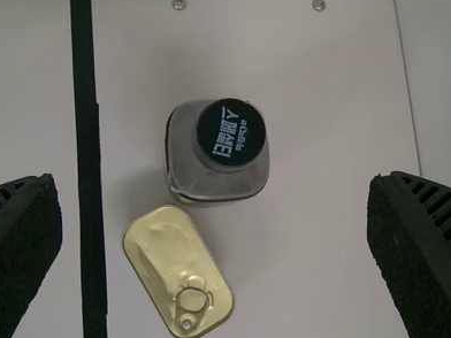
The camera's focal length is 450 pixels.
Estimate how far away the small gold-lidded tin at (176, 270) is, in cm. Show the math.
True span ≈ 9.8 cm
Endpoints: (146, 215), (209, 330)
Span in the image = √((209 - 146)² + (330 - 215)²) = 131 px
Depth = focal length · true span / span in the image = 450 · 9.8 / 131 = 33.7 cm
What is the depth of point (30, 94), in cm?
38.5
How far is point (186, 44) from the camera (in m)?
0.420
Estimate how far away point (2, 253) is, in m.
0.086
